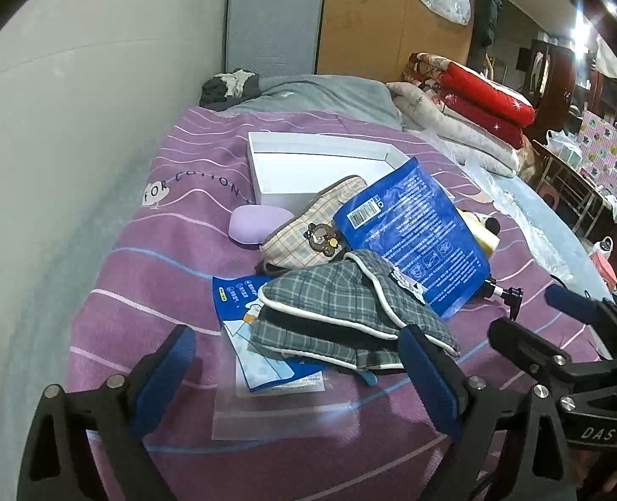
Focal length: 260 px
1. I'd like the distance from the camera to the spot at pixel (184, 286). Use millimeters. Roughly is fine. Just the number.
160
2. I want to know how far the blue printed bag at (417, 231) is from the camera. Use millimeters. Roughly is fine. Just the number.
181
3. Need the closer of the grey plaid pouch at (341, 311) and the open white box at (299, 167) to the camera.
grey plaid pouch
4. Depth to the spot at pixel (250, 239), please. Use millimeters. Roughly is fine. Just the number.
199
